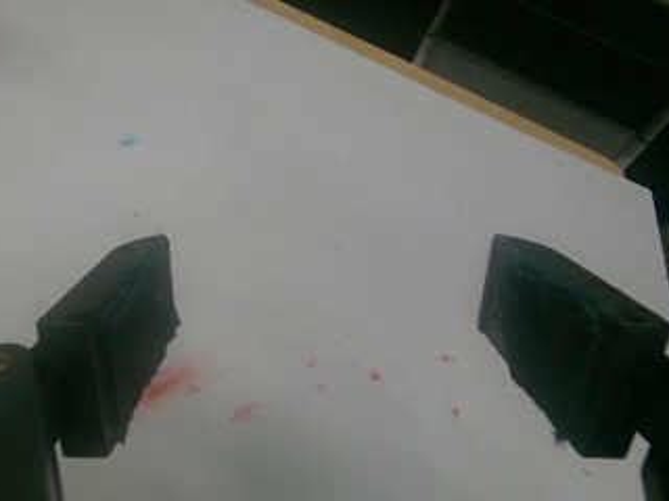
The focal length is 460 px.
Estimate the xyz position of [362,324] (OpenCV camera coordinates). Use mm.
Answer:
(12, 34, 208)

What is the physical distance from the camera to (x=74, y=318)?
0.197 ft

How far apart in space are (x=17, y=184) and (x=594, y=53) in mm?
1692

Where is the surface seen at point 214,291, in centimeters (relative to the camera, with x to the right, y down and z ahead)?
(-5.2, 1.8, 19.3)

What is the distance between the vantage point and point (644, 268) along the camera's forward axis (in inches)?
13.04

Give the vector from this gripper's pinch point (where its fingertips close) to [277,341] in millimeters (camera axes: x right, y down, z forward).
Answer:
(-22, 31, 73)

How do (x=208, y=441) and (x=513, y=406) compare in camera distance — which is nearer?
(x=208, y=441)

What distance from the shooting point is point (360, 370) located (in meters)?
0.190

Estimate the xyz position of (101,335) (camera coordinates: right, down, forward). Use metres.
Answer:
(-0.033, 0.012, 0.062)

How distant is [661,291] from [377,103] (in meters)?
0.238

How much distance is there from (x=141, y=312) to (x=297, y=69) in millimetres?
335

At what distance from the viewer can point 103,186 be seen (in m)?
0.212

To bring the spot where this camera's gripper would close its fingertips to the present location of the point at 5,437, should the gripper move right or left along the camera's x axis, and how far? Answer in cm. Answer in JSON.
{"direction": "left", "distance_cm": 3.3}

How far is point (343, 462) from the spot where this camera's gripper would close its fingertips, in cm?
8.4

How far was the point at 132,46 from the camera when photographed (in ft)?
1.030

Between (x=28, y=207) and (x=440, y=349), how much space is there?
0.196 meters

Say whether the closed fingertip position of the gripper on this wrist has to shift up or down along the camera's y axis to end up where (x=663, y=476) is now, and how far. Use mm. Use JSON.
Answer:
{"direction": "down", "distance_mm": 26}

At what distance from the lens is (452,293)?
0.244 m

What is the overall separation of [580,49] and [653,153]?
16.20 inches

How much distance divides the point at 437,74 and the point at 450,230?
5.007 ft

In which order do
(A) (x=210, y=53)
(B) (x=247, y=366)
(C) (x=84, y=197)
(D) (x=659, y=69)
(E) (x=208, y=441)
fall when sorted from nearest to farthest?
1. (E) (x=208, y=441)
2. (B) (x=247, y=366)
3. (C) (x=84, y=197)
4. (A) (x=210, y=53)
5. (D) (x=659, y=69)

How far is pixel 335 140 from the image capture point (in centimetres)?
31.2

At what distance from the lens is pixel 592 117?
1.573 m

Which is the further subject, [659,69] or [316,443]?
[659,69]

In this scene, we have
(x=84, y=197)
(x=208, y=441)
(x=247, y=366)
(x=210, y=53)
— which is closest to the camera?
(x=208, y=441)

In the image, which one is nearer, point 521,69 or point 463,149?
point 463,149

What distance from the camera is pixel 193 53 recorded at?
33.6 centimetres
